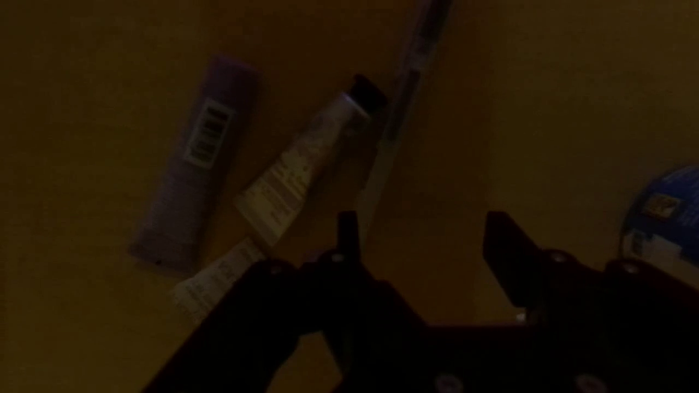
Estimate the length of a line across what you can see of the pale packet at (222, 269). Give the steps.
Real span ≈ 4.7 cm
Opposite edges: (182, 309), (252, 240)
Apparent span = sqrt((252 - 182)^2 + (309 - 240)^2) = 98 px
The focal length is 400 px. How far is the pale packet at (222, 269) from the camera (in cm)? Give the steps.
Distance = focal length * real span / apparent span = 400 * 4.7 / 98 = 19.2 cm
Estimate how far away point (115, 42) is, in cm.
15.8
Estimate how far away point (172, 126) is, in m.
0.167
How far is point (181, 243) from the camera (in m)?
0.171
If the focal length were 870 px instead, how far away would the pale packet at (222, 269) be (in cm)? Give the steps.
Distance = focal length * real span / apparent span = 870 * 4.7 / 98 = 41.7 cm
